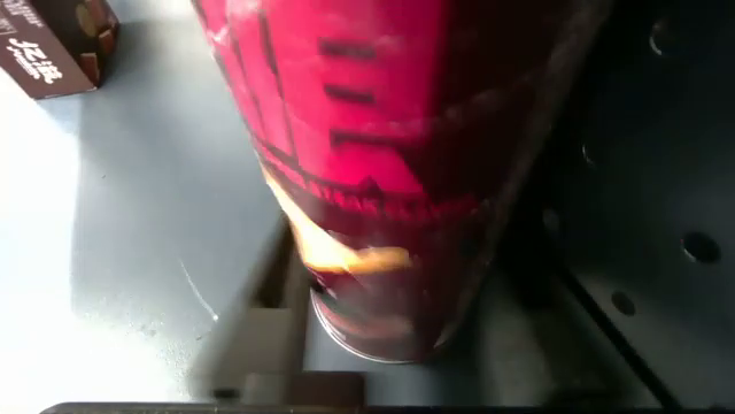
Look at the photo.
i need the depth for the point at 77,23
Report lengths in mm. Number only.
252
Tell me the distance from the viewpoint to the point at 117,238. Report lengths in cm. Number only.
19.1
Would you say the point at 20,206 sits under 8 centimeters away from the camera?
nope
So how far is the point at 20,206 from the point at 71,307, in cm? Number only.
8.1
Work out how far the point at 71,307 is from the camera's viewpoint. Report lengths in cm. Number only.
17.2
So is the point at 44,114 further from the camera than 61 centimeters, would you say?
nope
